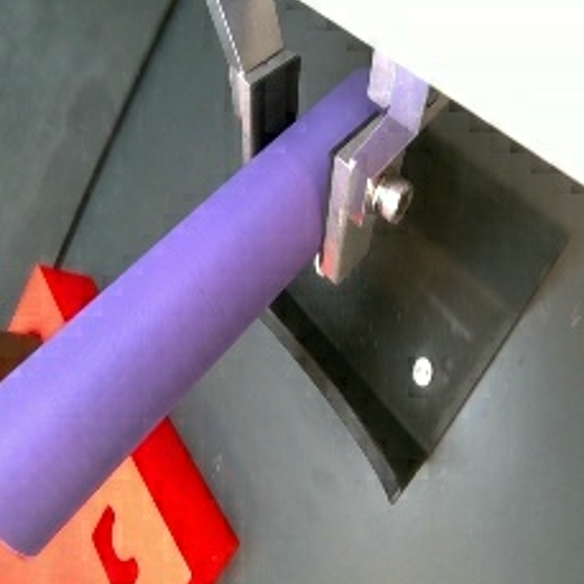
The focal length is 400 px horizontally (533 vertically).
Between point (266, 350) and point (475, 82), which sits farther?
point (266, 350)

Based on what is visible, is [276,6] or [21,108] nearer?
[276,6]

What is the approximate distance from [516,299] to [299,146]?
0.420 feet

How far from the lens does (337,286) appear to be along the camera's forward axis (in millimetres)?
247

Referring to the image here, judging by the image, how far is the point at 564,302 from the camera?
0.657ft

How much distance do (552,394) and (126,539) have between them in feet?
0.826

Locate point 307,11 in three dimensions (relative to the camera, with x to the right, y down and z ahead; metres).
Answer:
(0.011, -0.150, 0.284)

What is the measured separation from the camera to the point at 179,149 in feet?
1.073

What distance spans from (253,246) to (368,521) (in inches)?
6.34

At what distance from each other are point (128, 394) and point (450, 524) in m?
0.180

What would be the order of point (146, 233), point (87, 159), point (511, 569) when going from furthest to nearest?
point (87, 159) → point (146, 233) → point (511, 569)

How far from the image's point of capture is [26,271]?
0.375 meters

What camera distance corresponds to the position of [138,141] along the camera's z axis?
35.1cm

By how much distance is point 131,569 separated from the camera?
26.7 cm

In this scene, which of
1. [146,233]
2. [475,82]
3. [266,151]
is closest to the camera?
[475,82]

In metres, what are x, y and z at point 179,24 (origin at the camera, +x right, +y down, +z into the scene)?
(-0.097, -0.173, 0.341)

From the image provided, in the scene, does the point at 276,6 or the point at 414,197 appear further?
the point at 276,6

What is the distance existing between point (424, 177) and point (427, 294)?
4.8 centimetres

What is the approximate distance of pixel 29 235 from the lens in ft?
1.203

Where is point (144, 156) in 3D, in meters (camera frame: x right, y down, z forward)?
(-0.130, -0.089, 0.345)

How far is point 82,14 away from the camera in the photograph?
32.6 centimetres

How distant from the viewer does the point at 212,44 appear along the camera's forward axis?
0.322 m

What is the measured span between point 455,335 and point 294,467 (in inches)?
4.57
